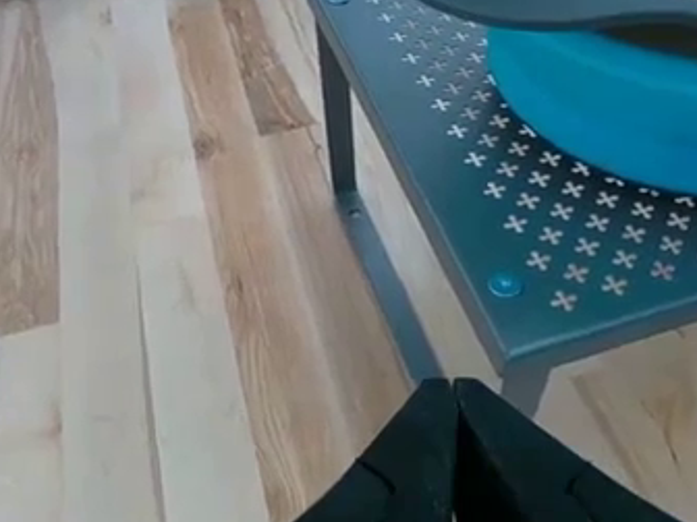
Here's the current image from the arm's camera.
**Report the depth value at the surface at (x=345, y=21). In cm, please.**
29.0cm

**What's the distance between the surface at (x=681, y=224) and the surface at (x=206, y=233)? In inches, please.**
10.9in

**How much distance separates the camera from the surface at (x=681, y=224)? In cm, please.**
20.3cm

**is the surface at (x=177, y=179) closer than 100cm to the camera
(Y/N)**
Y

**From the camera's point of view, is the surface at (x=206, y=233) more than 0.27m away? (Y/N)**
Y

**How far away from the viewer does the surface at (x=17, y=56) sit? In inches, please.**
21.5in

